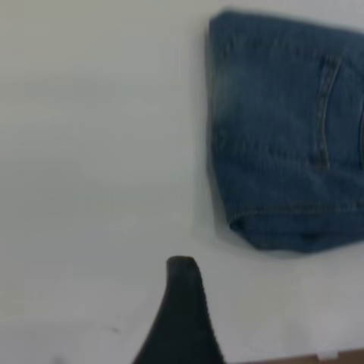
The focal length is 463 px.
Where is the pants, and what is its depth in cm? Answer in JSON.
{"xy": [288, 136], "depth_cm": 44.7}
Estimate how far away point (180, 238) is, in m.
0.43
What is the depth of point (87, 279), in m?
0.40
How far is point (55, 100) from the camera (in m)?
0.45
